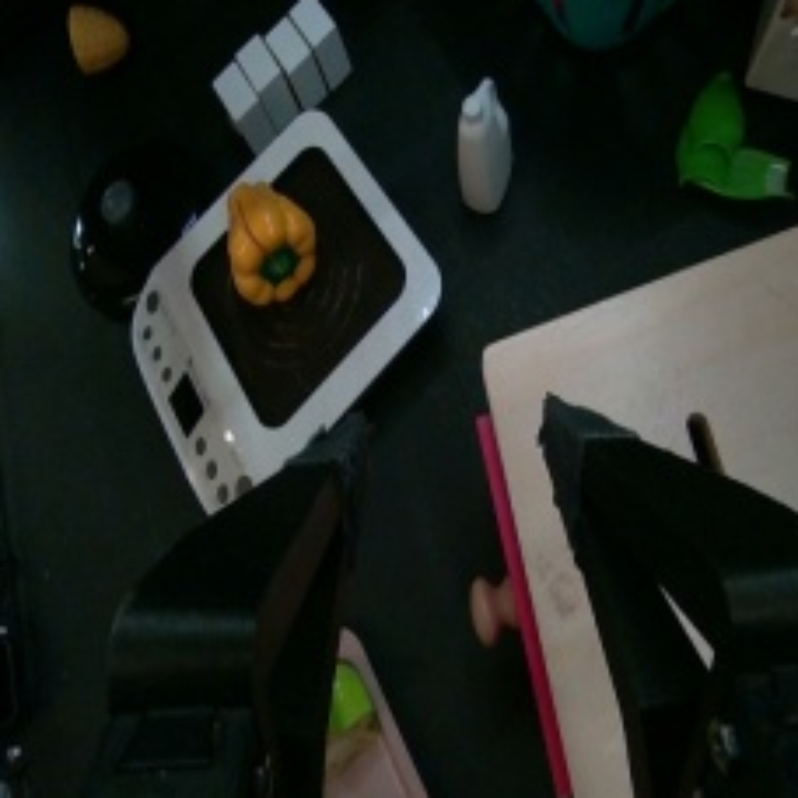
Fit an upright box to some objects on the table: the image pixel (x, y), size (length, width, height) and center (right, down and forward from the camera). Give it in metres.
- white plastic bottle: [484, 155]; [0.037, 0.024, 0.066]; [0.055, -0.117, 0.338] m
- white rectangular block: [299, 61]; [0.039, 0.024, 0.033]; [-0.076, -0.191, 0.411] m

